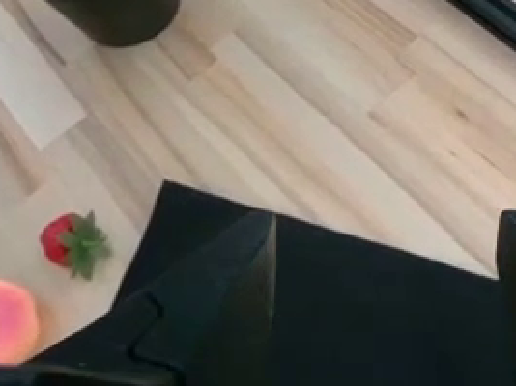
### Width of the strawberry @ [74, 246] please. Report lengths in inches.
About 1.5 in.

